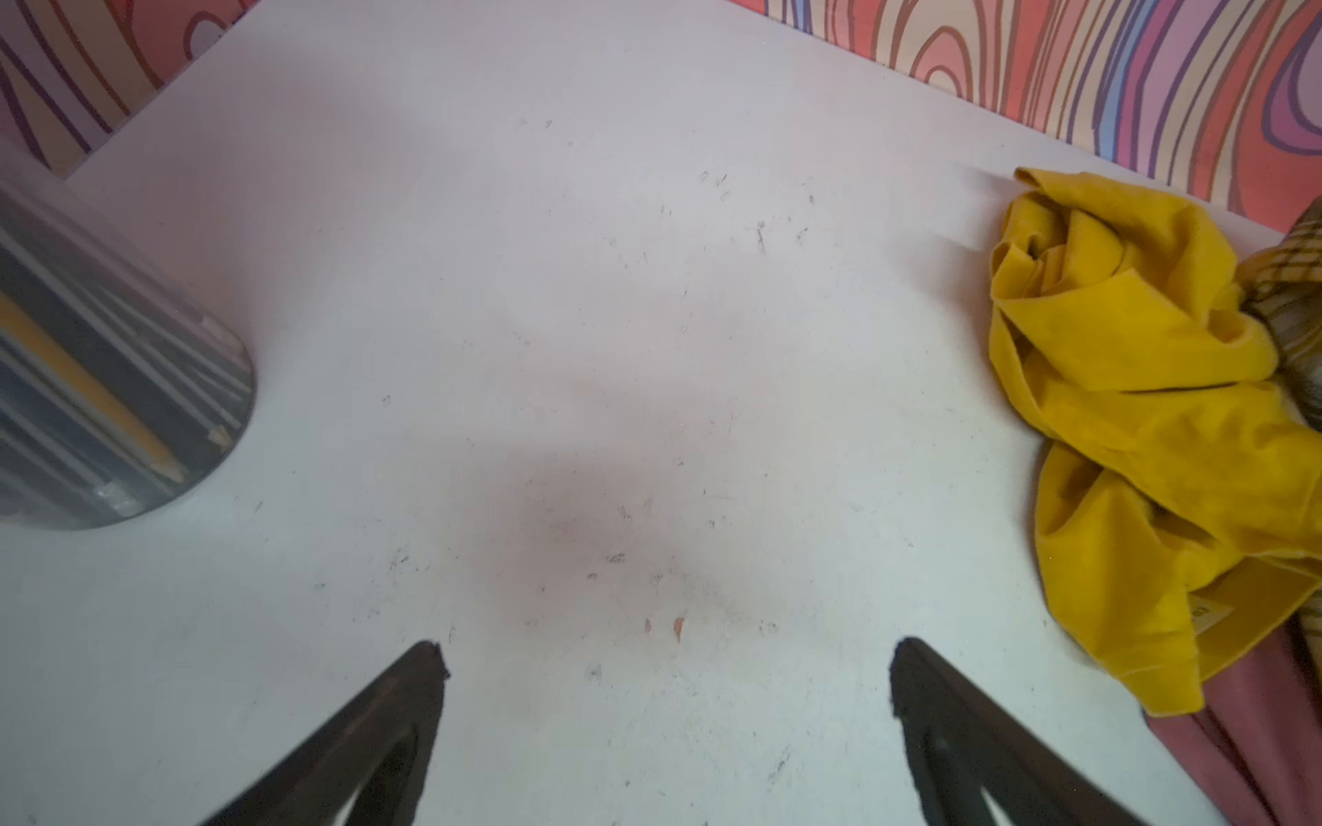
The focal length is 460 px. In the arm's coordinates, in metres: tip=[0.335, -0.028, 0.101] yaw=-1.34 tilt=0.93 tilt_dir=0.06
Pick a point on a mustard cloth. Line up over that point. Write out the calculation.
Mustard cloth: pixel (1177, 528)
Spot straight below the gripper: (605, 660)
Error right in the image ≈ 0.242 m
Error up in the image ≈ 0.045 m
Image right, in the arm's axes = (cos(yaw), sin(yaw)) = (cos(-1.34), sin(-1.34)) = (0.229, -0.973)
Image up, in the arm's axes = (-sin(yaw), cos(yaw)) = (0.973, 0.229)
Move = error right × image right + error up × image up = 0.242 × (0.229, -0.973) + 0.045 × (0.973, 0.229) = (0.099, -0.225) m
Goal = tip + move = (0.335, -0.028) + (0.099, -0.225) = (0.434, -0.253) m
Distance to move = √(0.099² + (-0.225)²) = 0.246 m
Lined up before moving (within 0.02 m)? 0.246 ≥ 0.02, so no
